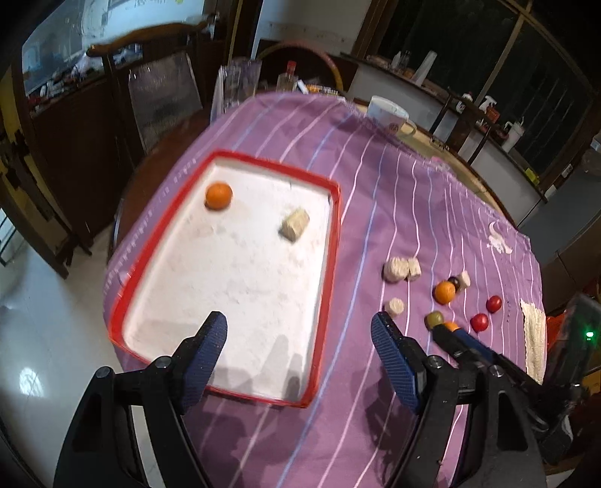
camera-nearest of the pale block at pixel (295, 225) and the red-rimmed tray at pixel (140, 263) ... red-rimmed tray
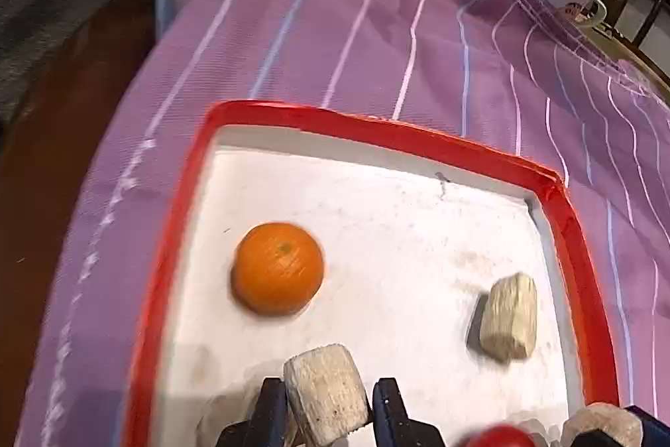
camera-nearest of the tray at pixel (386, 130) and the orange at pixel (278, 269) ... orange
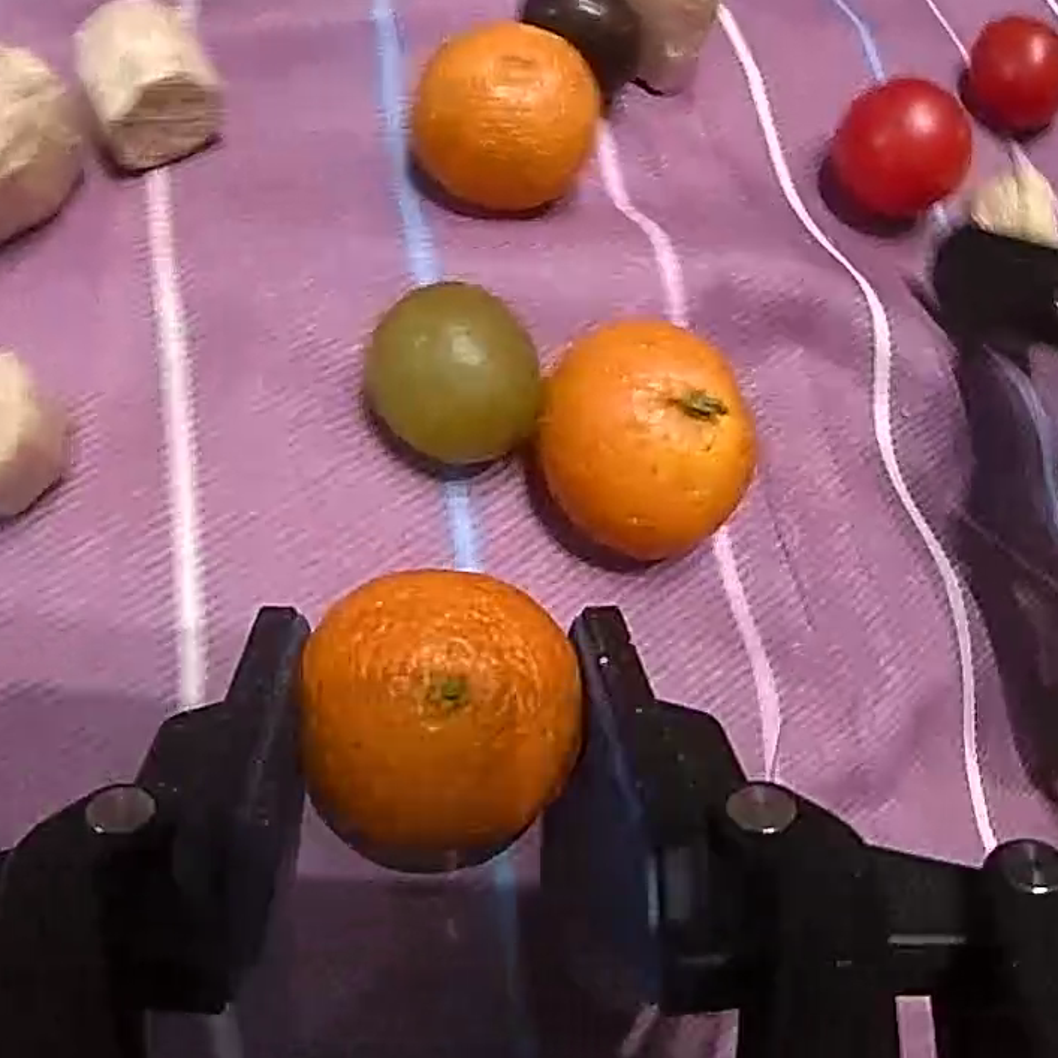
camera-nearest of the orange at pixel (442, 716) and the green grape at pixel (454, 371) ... orange
